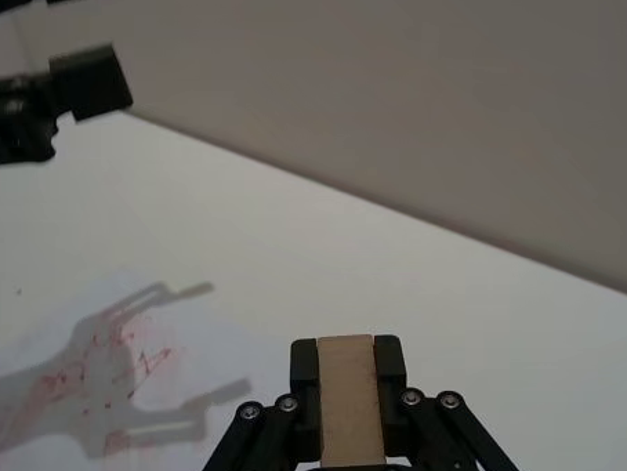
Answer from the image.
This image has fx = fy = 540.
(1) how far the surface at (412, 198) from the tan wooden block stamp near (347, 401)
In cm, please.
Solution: 25.5
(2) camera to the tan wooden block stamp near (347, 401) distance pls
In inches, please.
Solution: 5.9
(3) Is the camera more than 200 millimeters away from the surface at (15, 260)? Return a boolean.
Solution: true
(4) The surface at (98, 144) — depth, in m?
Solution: 0.484
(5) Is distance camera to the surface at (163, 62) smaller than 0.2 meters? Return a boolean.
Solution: false
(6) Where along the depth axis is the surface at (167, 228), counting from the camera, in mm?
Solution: 389
